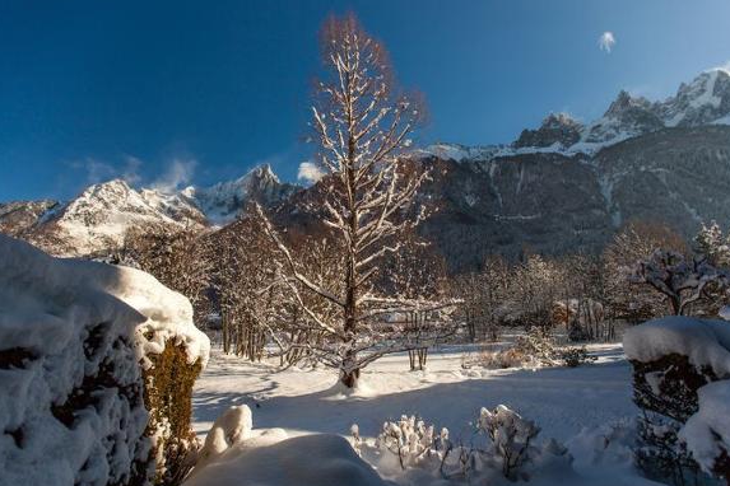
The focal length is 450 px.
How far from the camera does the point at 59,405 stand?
231 cm

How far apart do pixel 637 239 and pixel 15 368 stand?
36.4 meters

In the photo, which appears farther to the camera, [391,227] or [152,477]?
[391,227]

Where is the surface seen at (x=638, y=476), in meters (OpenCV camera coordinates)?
(3.04, 2.59, 5.01)

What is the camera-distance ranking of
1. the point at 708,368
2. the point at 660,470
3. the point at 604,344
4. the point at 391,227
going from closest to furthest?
the point at 708,368, the point at 660,470, the point at 391,227, the point at 604,344

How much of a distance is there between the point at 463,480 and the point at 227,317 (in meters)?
26.1

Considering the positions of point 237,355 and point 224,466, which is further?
point 237,355

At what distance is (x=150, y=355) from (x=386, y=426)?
3.16 metres

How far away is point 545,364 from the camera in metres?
16.7

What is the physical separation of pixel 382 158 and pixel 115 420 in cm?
842

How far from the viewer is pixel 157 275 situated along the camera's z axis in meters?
21.2

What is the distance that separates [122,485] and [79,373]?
0.86 m

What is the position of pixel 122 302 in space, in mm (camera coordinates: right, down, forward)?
(-1579, 386, 2898)

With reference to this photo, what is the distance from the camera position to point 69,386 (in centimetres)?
239

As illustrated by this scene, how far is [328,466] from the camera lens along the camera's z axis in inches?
140

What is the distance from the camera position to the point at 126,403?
2.96 meters

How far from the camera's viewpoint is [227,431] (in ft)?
14.6

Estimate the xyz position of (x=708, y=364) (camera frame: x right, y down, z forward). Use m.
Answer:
(3.06, 1.08, 4.02)

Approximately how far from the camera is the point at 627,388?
9.76 metres

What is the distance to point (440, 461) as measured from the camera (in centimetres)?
494

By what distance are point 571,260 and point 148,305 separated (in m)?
60.0

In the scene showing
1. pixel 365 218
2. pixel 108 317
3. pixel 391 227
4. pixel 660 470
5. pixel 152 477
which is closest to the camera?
pixel 108 317

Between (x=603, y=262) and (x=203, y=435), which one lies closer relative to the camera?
(x=203, y=435)
